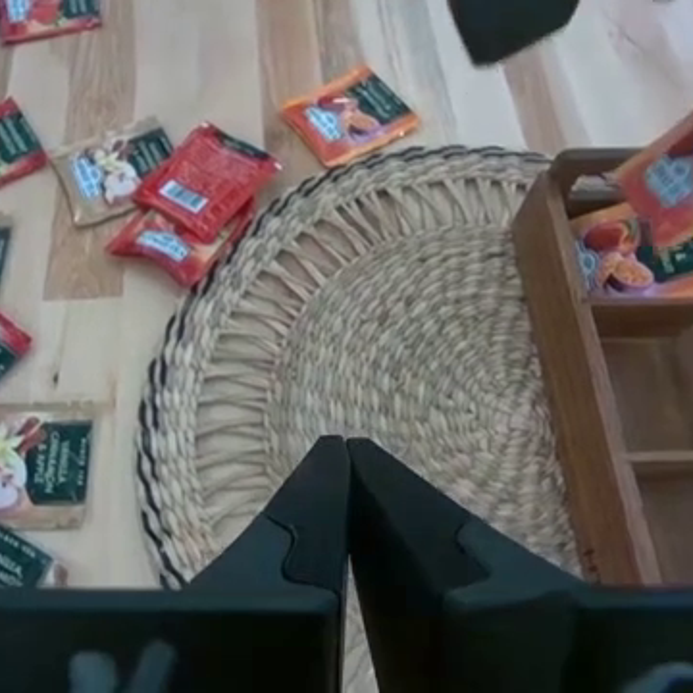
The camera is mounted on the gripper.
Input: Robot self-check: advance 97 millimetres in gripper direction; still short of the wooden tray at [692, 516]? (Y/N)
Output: Y.
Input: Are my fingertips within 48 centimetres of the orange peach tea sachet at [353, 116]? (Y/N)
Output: Y.
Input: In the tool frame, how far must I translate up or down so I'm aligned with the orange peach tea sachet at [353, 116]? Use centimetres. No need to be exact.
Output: The up/down move of the end effector in its own frame that lines it up with the orange peach tea sachet at [353, 116] is 6 centimetres up.
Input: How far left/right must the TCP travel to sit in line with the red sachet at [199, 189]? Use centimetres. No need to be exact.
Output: The left/right gap between the gripper fingers and the red sachet at [199, 189] measures 6 centimetres to the left.
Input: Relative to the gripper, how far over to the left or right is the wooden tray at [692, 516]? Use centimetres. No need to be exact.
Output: The lateral move that lines the hand up with the wooden tray at [692, 516] is 18 centimetres to the right.
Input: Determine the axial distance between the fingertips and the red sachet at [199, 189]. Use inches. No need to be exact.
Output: The along-axis distance from the fingertips to the red sachet at [199, 189] works out to 12 inches.
